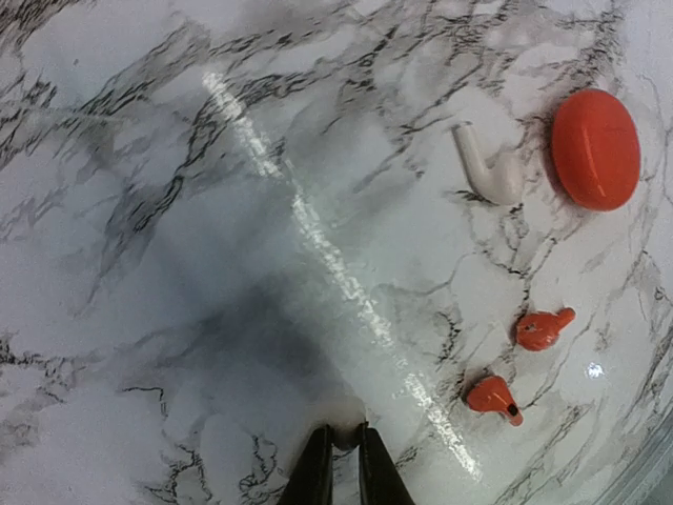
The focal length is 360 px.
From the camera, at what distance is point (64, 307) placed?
8.9 cm

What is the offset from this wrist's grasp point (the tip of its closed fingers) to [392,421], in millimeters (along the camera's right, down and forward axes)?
(17, 5, 26)

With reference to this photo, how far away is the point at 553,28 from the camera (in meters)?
0.11

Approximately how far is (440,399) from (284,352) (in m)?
0.06

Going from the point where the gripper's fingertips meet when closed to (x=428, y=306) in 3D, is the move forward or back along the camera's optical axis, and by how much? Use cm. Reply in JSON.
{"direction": "forward", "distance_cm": 2.2}

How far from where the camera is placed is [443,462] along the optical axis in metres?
0.13

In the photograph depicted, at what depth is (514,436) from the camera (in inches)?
5.30

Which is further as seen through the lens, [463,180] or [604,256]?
[604,256]

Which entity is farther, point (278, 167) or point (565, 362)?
point (565, 362)

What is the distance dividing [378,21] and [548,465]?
0.22 meters

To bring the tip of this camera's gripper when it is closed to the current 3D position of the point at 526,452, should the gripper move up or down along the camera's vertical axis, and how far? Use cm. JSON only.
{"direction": "down", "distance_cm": 4.0}

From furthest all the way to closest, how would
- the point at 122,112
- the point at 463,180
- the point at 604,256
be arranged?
the point at 604,256, the point at 463,180, the point at 122,112

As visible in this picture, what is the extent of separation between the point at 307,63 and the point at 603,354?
0.603 feet

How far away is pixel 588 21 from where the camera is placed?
0.12 meters

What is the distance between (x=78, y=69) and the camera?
0.08 m

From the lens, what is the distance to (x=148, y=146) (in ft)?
0.29

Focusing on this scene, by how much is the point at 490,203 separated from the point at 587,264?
0.06m

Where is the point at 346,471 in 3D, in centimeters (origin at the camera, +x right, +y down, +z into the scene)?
(0.1, 8.0, 11.8)

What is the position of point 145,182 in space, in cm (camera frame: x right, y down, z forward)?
(-5.7, -2.3, 9.1)

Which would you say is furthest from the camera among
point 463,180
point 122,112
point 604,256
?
point 604,256

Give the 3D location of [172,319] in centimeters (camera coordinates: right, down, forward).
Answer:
(-5.1, 1.8, 9.8)

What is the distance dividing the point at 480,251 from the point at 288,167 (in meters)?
0.07

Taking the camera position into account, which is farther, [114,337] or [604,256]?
[604,256]

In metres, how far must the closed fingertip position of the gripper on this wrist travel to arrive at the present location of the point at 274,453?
0.03

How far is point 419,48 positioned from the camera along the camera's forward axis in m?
0.10

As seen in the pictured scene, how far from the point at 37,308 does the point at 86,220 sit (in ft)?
0.12

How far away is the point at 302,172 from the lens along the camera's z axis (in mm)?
101
